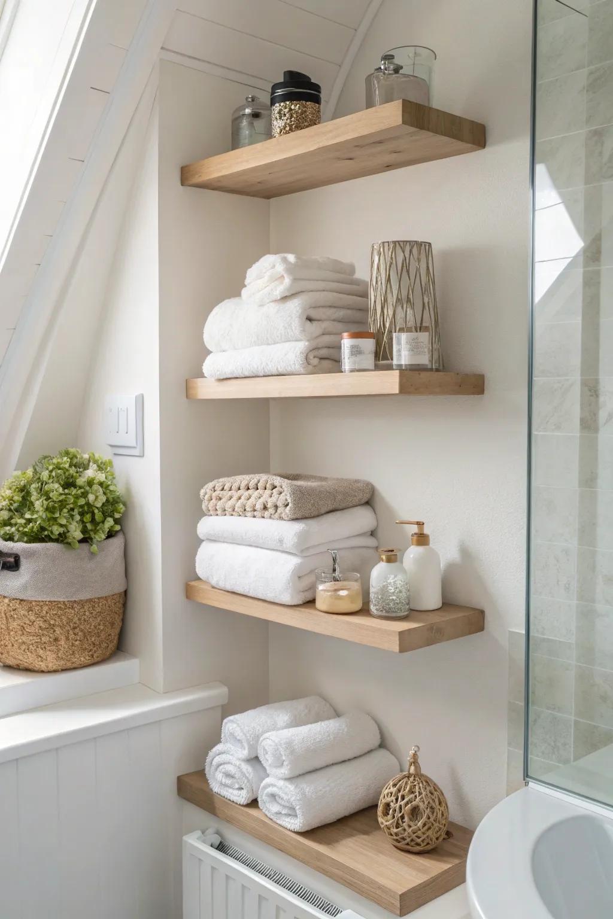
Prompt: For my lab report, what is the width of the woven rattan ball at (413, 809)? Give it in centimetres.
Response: 13 cm

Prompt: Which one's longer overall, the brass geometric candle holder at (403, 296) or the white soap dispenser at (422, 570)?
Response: the brass geometric candle holder

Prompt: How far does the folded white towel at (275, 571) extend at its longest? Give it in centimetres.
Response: 34 cm

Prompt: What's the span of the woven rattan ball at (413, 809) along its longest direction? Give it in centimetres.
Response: 19 cm

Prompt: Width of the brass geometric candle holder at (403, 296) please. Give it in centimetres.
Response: 12 cm

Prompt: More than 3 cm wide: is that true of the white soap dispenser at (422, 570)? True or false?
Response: true

